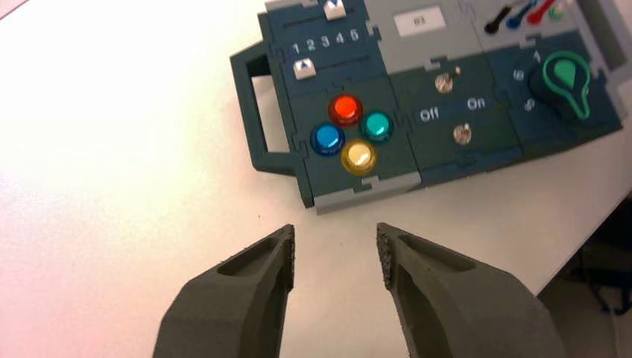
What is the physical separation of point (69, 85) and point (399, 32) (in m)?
0.419

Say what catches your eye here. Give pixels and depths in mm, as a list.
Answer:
- teal button (376, 125): 299 mm
- orange-red button (346, 110): 302 mm
- blue button (327, 139): 297 mm

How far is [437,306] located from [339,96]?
0.820ft

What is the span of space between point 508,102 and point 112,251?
1.511ft

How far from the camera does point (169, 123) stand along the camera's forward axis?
40.7 cm

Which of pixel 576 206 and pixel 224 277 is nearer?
pixel 224 277

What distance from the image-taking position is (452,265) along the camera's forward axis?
0.092 metres

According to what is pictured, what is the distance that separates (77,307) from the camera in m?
0.368

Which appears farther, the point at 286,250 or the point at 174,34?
the point at 174,34

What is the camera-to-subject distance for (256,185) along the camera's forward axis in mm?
390

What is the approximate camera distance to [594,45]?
0.319 metres

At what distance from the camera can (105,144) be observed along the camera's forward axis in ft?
1.325

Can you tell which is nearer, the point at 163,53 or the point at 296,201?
the point at 296,201

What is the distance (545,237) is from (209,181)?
0.400 m

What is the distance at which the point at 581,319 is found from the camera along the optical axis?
1.792ft

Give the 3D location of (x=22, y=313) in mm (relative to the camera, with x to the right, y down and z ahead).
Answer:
(-335, 153, 368)

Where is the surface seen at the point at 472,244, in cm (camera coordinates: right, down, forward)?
(18.2, 7.4, 37.0)

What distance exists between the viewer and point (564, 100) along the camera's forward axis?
0.947 feet
